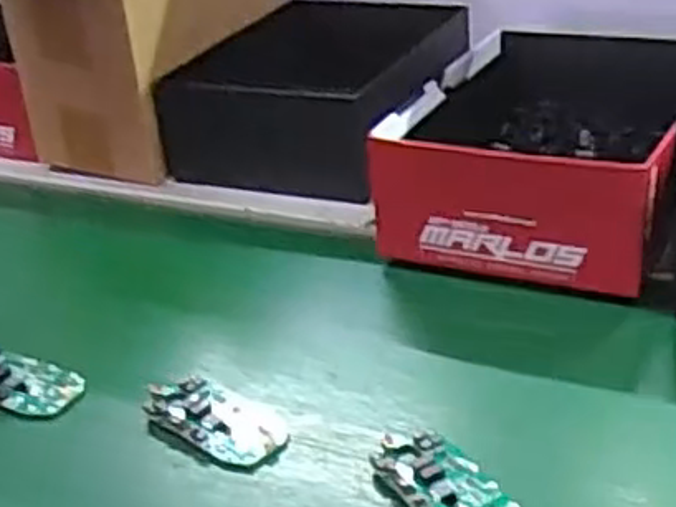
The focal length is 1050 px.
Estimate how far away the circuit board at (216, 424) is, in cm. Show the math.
Opposite edges: (148, 386), (280, 453)
Actual size ≈ 8.5 cm
Apparent size = √((280 − 148)² + (453 − 386)²) = 148 px
Depth = focal length × actual size ÷ apparent size = 1050 × 8.5 ÷ 148 = 60.3 cm
